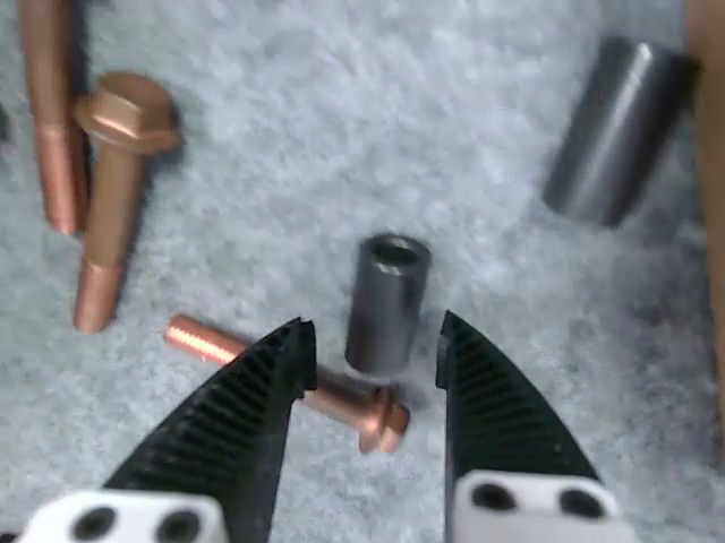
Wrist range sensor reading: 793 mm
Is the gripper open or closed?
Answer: It is open.
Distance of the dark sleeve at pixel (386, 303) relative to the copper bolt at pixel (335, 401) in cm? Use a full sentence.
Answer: The Euclidean distance from the copper bolt at pixel (335, 401) to the dark sleeve at pixel (386, 303) measures 4.4 cm.
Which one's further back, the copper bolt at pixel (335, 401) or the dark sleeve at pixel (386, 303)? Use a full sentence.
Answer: Between the copper bolt at pixel (335, 401) and the dark sleeve at pixel (386, 303), the one lying at greater depth is the copper bolt.
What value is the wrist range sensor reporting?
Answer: 793 mm
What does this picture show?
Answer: A gripper with two black fingers is over a mottled grey surface with copper-coloured bolts and dark metal cylinders on it.
